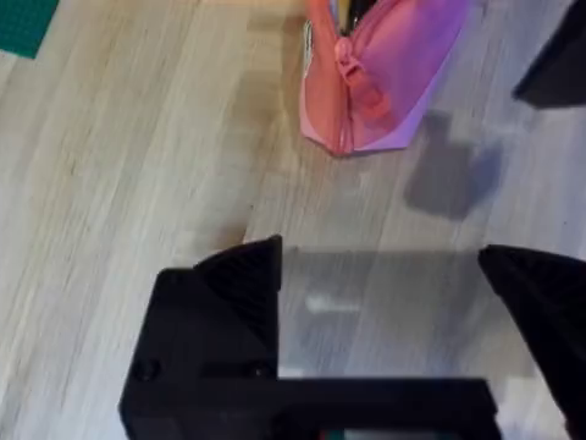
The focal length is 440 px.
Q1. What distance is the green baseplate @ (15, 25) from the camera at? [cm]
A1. 36.4

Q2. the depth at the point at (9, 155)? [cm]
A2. 34.8

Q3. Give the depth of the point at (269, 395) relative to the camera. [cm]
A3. 10.2

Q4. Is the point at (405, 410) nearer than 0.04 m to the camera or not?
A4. No.

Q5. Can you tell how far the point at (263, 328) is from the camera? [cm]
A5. 13.6

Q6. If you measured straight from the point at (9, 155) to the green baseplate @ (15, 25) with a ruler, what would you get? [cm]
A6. 11.1

